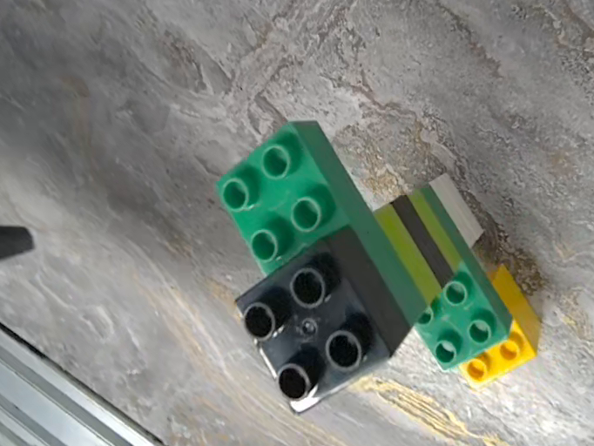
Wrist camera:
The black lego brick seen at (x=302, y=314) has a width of 4 cm.
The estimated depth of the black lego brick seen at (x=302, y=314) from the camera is 14 cm.
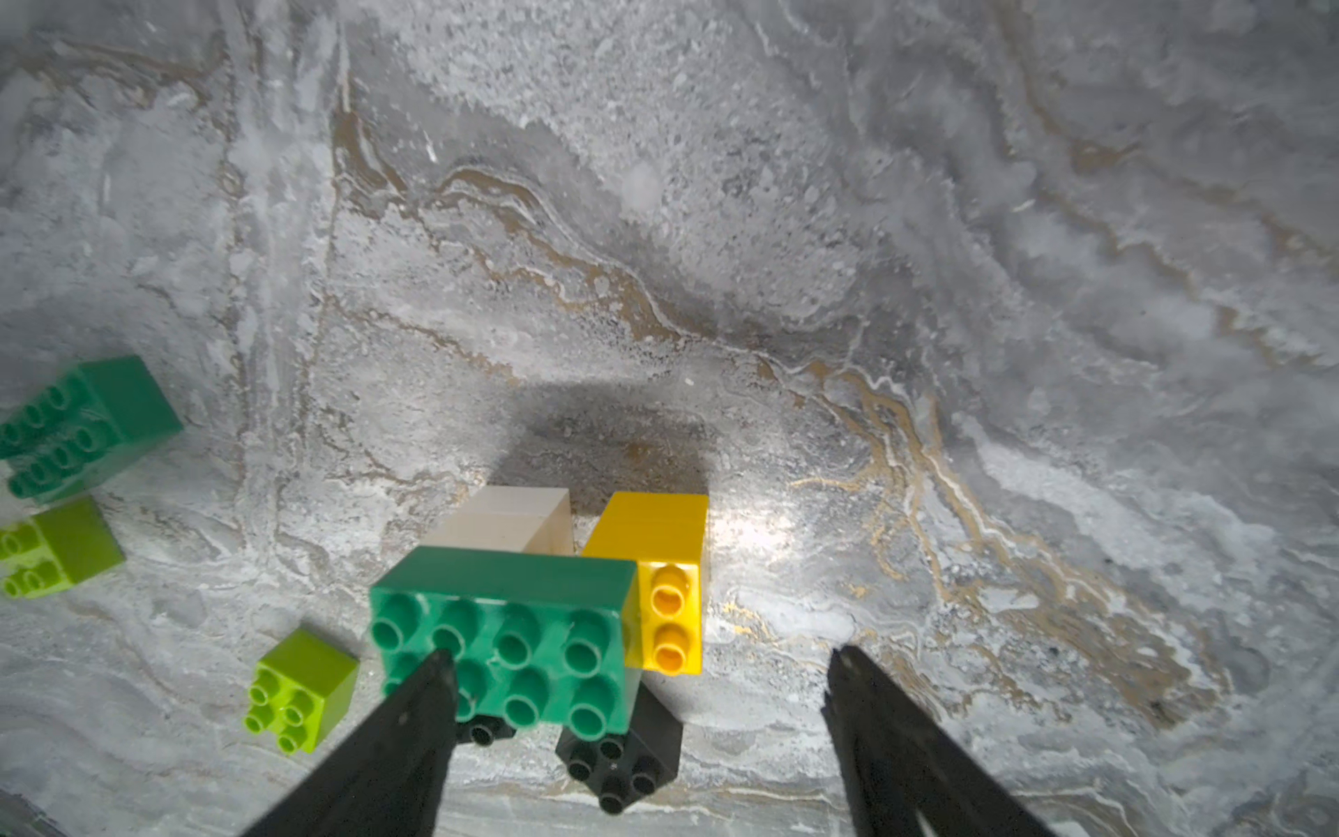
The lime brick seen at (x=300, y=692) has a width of 4 cm.
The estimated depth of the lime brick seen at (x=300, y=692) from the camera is 19 cm.
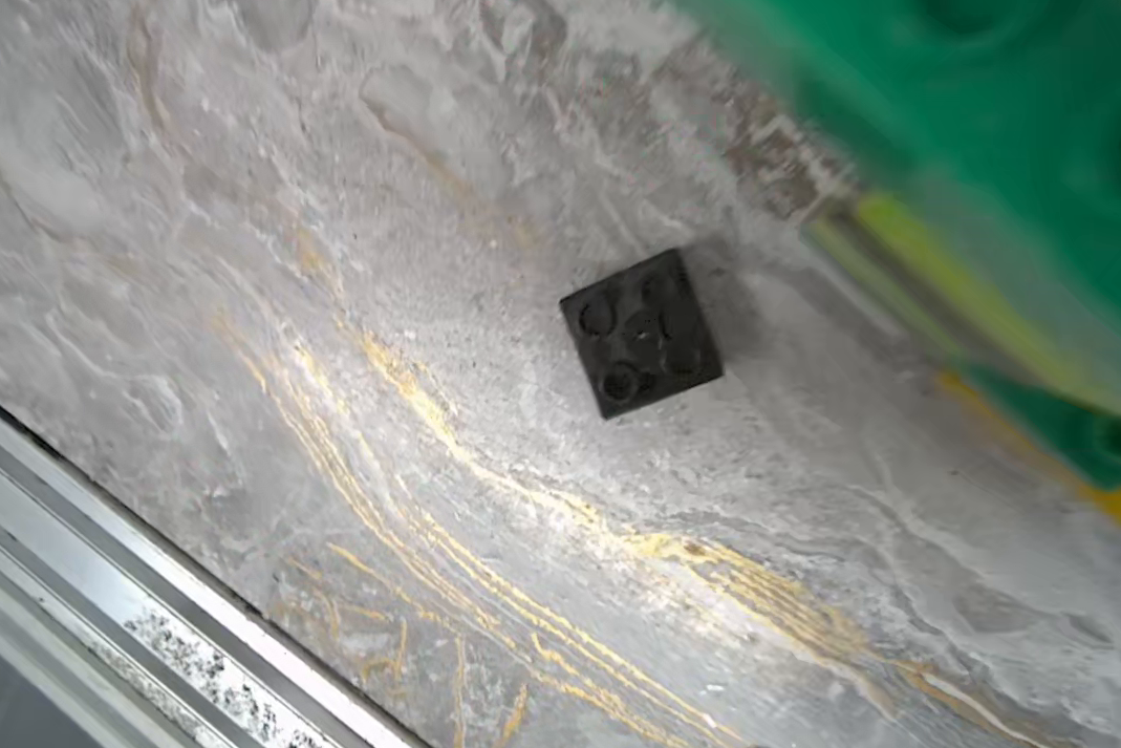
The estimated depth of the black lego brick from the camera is 18 cm.
